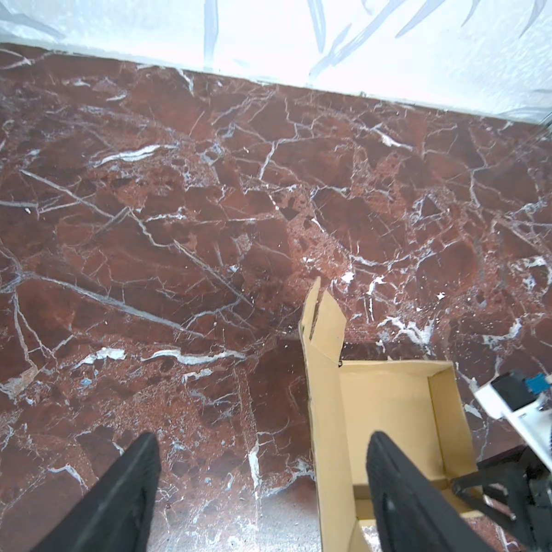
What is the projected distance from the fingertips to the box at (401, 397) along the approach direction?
24.1 centimeters from the fingertips.
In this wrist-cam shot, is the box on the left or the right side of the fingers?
The answer is right.
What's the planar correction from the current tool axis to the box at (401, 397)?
Move the gripper 19.0 centimeters to the right and 23.8 centimeters down.
